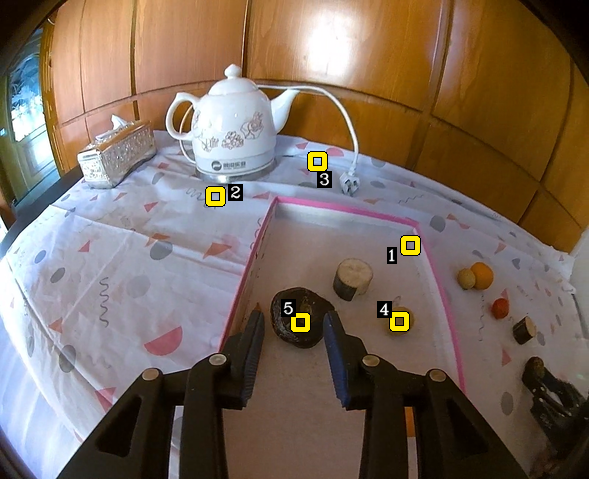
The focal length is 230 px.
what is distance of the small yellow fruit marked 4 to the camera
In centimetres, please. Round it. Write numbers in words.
seventeen centimetres
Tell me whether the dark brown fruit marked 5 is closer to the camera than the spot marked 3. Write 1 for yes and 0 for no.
1
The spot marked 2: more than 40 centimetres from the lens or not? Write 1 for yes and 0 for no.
0
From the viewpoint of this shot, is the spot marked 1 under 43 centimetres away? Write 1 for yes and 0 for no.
1
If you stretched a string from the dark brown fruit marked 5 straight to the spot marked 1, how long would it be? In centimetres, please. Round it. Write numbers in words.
nineteen centimetres
